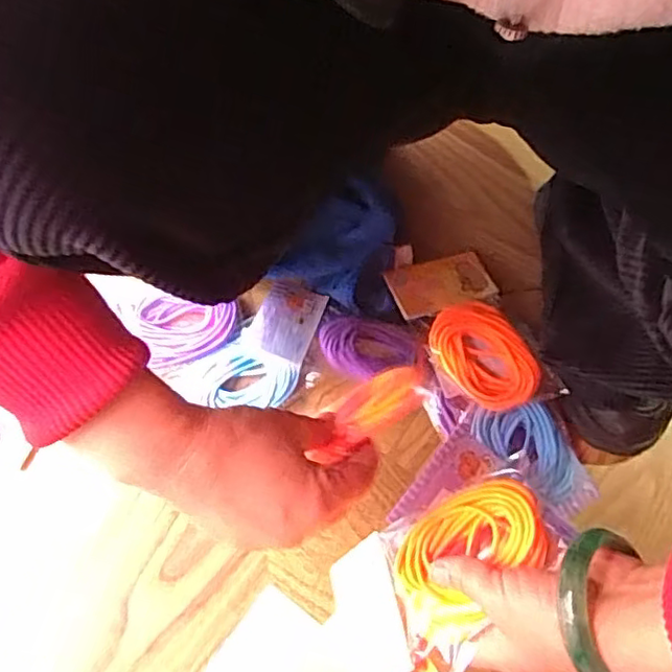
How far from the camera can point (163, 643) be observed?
18.55 inches

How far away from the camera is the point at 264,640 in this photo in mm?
475

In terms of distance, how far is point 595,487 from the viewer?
51.9 cm

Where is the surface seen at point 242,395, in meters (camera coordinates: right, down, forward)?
(-0.074, 0.047, 0.525)

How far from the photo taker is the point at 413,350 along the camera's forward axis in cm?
53.1

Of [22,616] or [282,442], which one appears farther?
[22,616]

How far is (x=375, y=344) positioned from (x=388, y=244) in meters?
0.086

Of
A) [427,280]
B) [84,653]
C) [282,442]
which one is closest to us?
[282,442]

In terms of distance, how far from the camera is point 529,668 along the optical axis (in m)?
0.334

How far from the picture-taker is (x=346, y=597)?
43.9 cm

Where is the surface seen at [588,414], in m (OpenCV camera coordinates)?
(0.199, 0.061, 0.517)

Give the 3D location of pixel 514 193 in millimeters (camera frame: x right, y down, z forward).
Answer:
(171, -136, 627)

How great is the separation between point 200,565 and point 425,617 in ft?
0.620

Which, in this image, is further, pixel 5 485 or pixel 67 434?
pixel 5 485

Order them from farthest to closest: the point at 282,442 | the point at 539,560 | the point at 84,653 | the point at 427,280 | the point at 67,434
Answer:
1. the point at 427,280
2. the point at 84,653
3. the point at 539,560
4. the point at 282,442
5. the point at 67,434

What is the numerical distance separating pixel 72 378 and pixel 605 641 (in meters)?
0.259

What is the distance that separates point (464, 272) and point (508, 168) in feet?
0.441

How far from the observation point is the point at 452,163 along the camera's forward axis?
629 mm

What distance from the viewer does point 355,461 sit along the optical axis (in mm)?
377

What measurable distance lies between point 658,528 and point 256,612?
314 mm

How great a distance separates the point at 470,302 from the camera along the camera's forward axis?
0.552 meters

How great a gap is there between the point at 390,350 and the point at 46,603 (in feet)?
1.042
